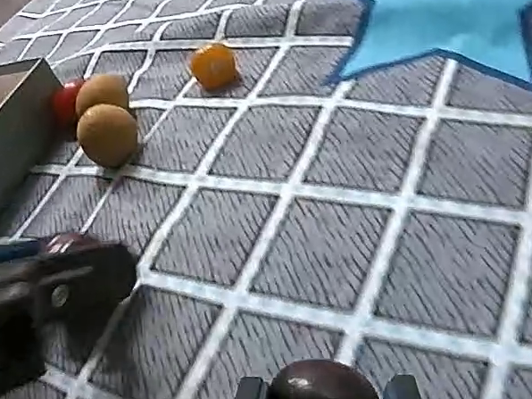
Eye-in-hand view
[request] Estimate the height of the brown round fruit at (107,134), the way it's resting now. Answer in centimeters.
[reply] 2.3
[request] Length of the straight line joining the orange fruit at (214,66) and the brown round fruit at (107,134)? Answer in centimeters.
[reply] 5.7
